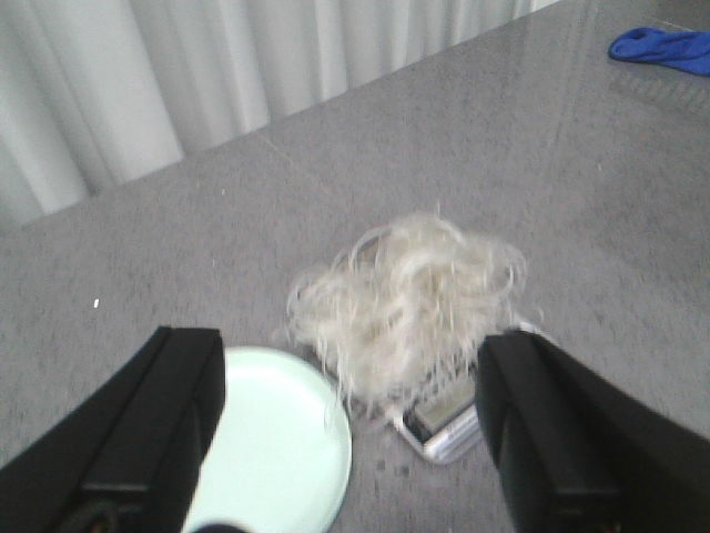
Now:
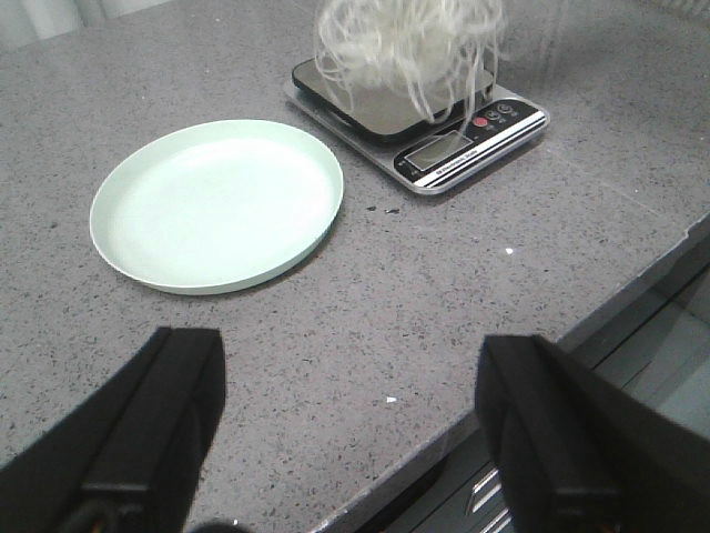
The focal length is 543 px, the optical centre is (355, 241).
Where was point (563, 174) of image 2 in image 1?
hidden
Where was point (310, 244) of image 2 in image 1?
out of view
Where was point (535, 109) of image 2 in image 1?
hidden
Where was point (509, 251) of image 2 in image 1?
out of view
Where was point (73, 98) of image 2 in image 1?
[77, 299]
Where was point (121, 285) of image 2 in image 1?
out of view
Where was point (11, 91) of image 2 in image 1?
[14, 288]
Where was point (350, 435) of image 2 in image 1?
out of view
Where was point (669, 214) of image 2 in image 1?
hidden
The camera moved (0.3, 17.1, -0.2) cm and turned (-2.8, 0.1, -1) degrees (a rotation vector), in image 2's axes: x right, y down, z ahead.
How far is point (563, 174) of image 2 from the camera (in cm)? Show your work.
Same point in image 1: hidden, so can't triangulate
Depth ~ 42.7 cm
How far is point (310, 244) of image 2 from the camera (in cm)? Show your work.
Same point in image 1: out of view, so can't triangulate
Depth ~ 35.9 cm
